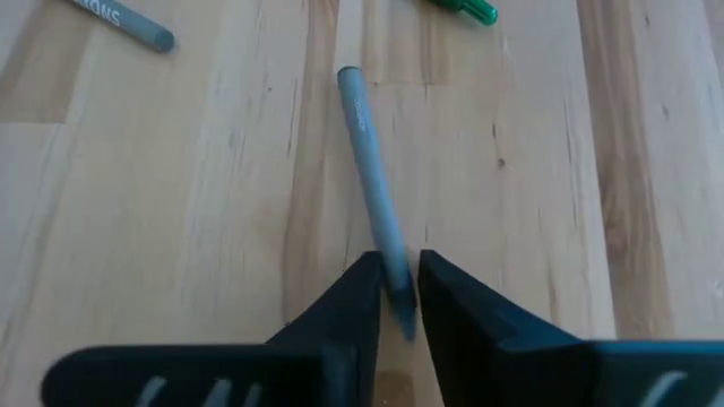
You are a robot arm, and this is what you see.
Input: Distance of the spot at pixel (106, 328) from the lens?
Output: ~9.3 centimeters
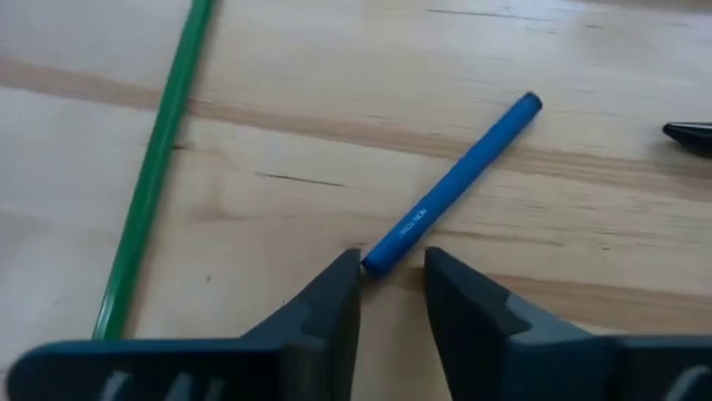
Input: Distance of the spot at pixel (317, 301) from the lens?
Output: ~7.0 centimeters
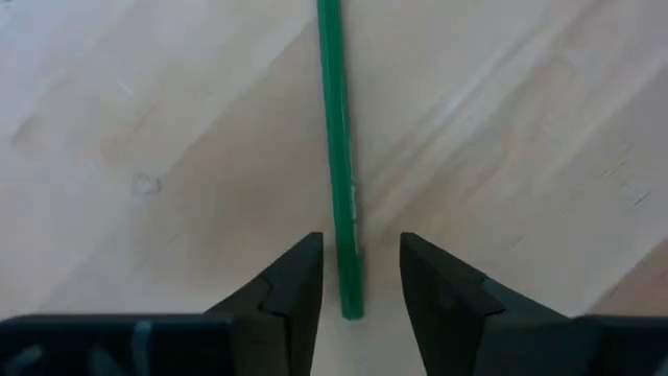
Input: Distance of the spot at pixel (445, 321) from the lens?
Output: ~7.2 centimeters
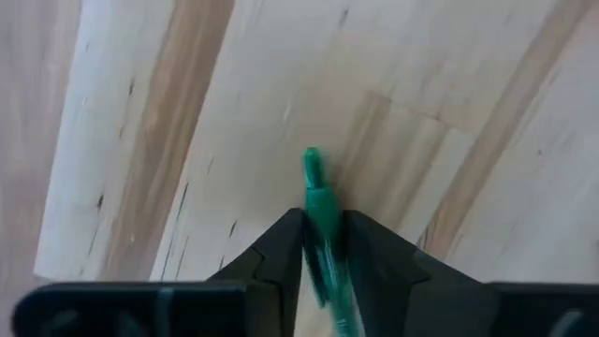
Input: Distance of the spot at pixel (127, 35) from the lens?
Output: ~9.2 centimeters
